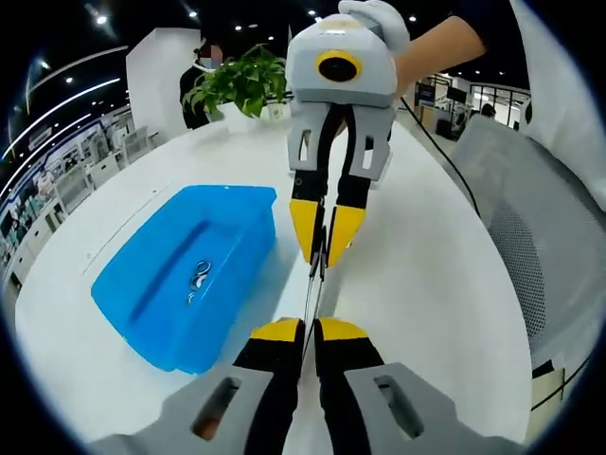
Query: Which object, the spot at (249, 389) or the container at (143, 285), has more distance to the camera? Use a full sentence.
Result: Checking the spot at (249, 389) against the container at (143, 285), the farther from the camera turns out to be the container at (143, 285).
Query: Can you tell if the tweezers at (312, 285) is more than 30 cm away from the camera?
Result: No.
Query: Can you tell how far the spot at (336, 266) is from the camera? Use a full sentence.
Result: Seen from the camera, the spot at (336, 266) lies at a depth of 17.0 cm.
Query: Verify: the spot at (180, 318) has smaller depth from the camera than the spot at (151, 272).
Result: Yes.
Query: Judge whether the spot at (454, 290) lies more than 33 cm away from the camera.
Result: No.
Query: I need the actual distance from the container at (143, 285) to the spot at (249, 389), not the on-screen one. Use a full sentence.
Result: The actual distance between the container at (143, 285) and the spot at (249, 389) is close to 17.0 cm.
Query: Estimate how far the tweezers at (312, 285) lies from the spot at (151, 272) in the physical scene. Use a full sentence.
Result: The straight-line distance between the spot at (151, 272) and the tweezers at (312, 285) is 16.0 cm.
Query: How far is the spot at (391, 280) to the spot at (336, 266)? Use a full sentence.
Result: distance from the spot at (391, 280) to the spot at (336, 266) is roughly 5.0 cm
